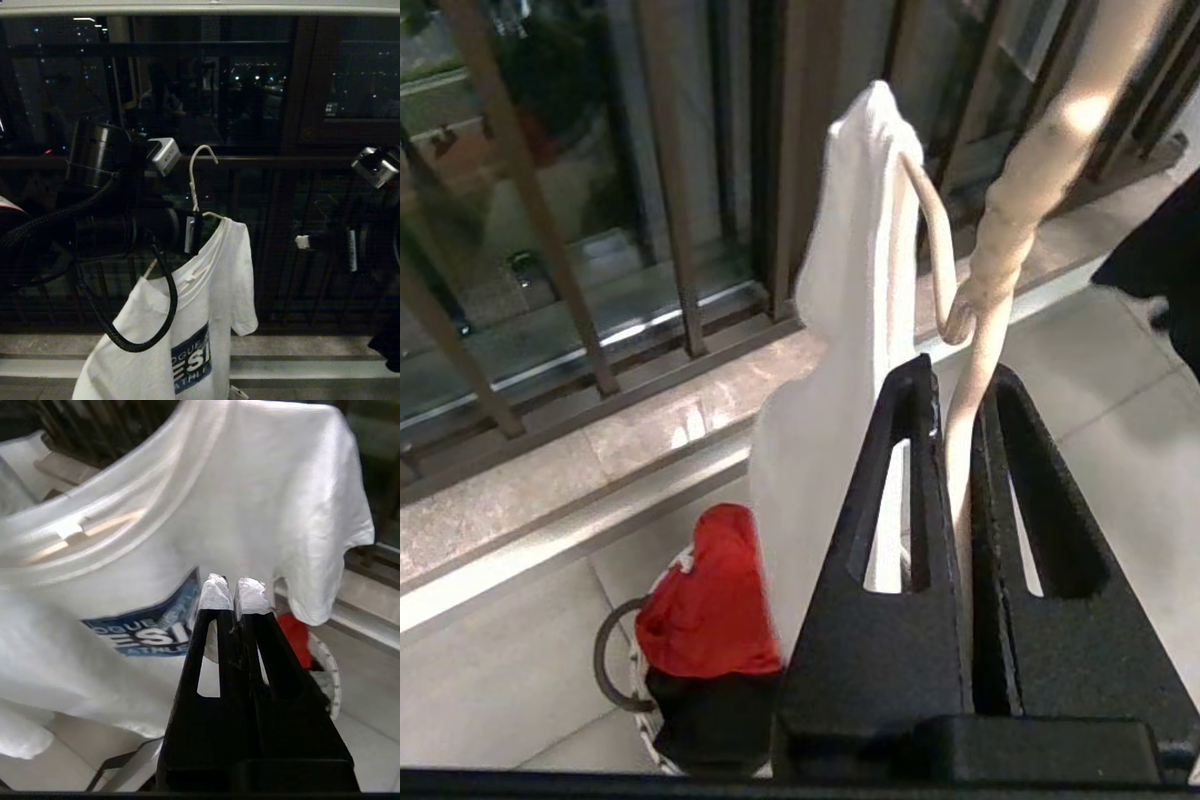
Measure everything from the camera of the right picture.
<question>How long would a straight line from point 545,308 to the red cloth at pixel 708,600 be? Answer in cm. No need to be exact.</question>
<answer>40 cm</answer>
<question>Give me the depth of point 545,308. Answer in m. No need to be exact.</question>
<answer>0.90 m</answer>
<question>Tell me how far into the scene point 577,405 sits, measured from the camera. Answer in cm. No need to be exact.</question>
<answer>102 cm</answer>
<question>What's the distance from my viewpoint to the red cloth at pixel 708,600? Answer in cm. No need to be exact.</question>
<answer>87 cm</answer>
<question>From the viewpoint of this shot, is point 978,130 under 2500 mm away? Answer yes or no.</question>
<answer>Yes</answer>
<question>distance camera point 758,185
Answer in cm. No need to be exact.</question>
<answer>89 cm</answer>
